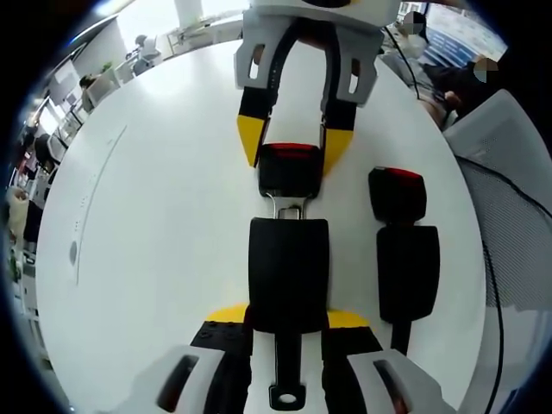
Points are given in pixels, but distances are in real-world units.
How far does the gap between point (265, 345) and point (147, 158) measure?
238 millimetres

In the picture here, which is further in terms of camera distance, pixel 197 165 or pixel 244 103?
pixel 197 165

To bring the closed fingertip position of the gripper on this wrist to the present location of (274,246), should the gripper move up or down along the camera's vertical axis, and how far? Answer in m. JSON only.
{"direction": "up", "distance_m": 0.043}

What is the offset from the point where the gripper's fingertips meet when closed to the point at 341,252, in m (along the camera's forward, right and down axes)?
(0.021, 0.042, -0.034)

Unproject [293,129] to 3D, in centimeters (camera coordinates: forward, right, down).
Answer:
(17.8, 1.1, -9.7)

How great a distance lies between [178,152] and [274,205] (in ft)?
0.436

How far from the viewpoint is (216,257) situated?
0.135m

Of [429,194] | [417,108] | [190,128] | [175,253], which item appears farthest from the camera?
[417,108]

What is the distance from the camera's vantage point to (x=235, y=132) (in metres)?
0.177

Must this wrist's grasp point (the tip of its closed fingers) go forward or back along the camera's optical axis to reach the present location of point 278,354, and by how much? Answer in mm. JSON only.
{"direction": "back", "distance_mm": 20}

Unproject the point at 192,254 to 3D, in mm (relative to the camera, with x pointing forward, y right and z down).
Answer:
(135, -75, 28)

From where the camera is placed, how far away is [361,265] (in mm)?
133

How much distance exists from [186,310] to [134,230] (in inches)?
3.91

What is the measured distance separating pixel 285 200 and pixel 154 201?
0.133m

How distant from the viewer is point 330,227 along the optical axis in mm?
143

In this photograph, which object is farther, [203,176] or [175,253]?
[203,176]

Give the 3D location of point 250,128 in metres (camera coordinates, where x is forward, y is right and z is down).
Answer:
(0.123, -0.025, -0.069)

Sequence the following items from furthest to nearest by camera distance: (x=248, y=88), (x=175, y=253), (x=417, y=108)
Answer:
(x=417, y=108) > (x=175, y=253) > (x=248, y=88)

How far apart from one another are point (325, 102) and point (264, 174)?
0.074 metres

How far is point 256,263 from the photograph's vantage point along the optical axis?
10.4 cm

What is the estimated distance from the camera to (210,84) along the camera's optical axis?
0.726 feet

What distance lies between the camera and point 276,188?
13.7 cm

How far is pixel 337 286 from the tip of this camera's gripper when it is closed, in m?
0.040

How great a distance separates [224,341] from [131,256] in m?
0.145

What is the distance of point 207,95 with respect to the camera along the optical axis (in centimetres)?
20.9

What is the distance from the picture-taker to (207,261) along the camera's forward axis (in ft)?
0.439

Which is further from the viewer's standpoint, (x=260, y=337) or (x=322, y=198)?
(x=322, y=198)
